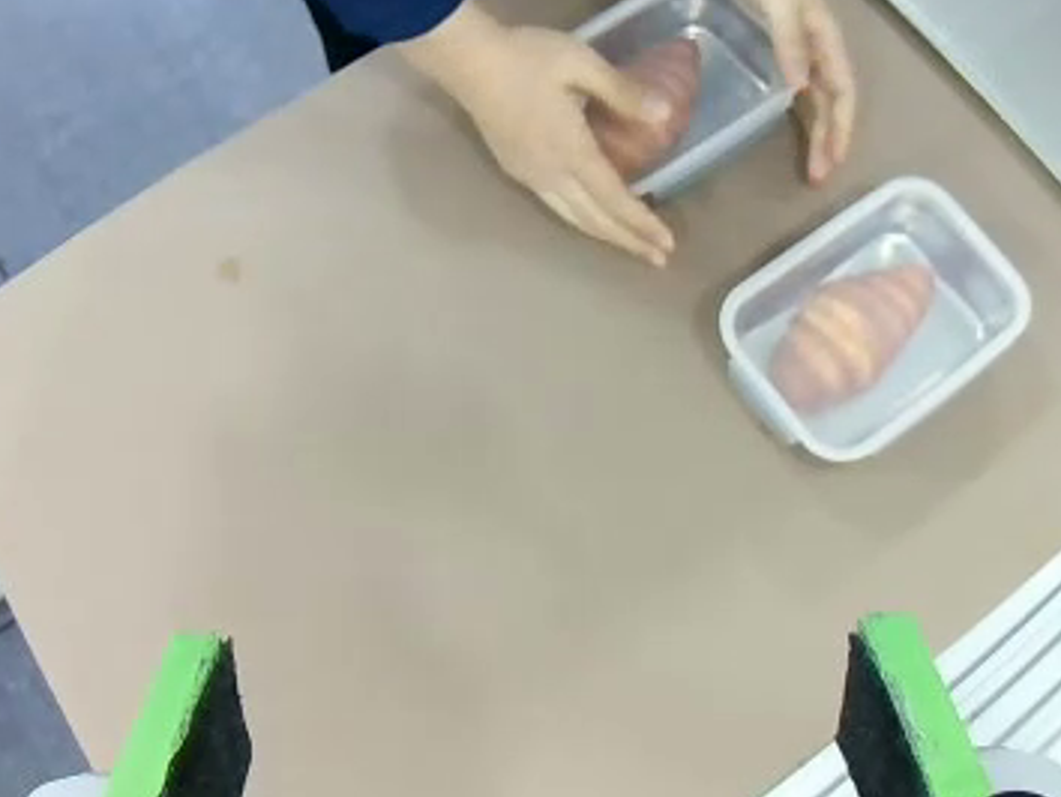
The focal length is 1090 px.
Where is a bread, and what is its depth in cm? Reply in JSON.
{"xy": [849, 334], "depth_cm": 67.8}
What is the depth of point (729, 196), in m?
0.765
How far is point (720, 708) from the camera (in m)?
0.648
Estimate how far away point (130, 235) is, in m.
0.772
